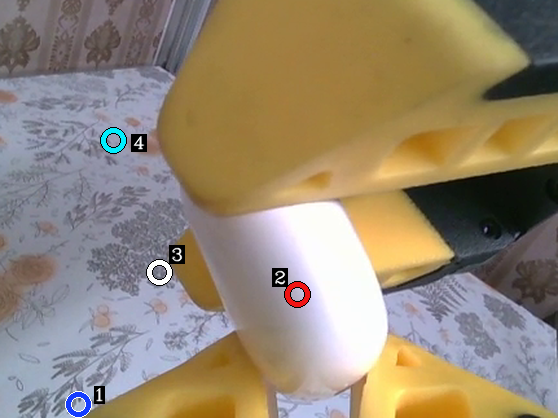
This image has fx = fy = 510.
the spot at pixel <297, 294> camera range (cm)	6.6
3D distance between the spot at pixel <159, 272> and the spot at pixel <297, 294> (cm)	39.3
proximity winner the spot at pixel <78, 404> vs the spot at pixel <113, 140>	spot at pixel <78, 404>
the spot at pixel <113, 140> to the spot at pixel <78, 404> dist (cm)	33.4
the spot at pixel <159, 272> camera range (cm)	44.2
